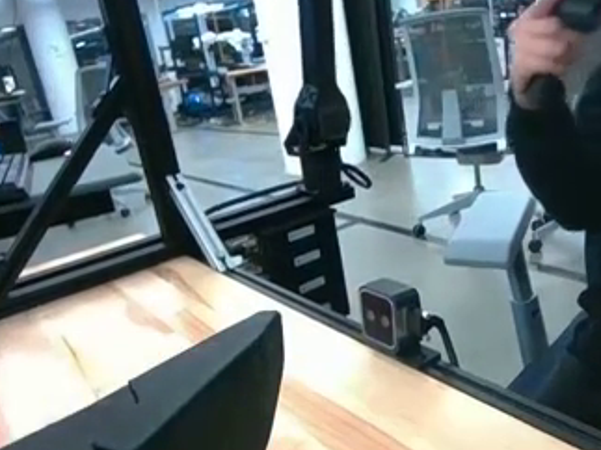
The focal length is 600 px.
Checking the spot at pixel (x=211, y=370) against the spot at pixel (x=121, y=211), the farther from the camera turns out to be the spot at pixel (x=121, y=211).
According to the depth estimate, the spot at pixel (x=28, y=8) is 364.9 centimeters from the camera.
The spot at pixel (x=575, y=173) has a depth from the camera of 59.3 centimeters.
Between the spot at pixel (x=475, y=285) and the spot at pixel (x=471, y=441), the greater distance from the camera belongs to the spot at pixel (x=475, y=285).
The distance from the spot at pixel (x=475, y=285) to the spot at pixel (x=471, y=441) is 211.1 centimeters.
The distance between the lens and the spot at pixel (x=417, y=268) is 266.7 centimeters.
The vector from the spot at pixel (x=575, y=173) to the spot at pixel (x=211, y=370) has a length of 59.7 centimeters.
